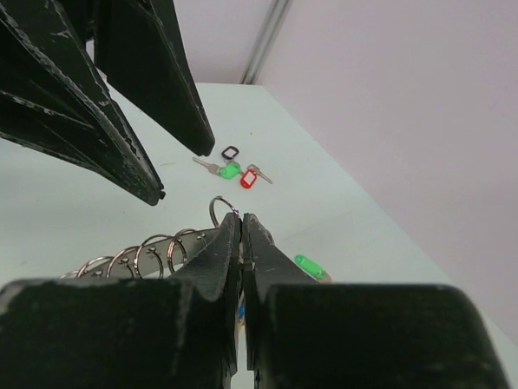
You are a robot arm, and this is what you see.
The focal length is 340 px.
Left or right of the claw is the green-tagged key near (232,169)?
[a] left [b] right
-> [a] left
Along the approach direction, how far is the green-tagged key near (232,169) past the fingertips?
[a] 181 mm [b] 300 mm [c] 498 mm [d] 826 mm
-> [b] 300 mm
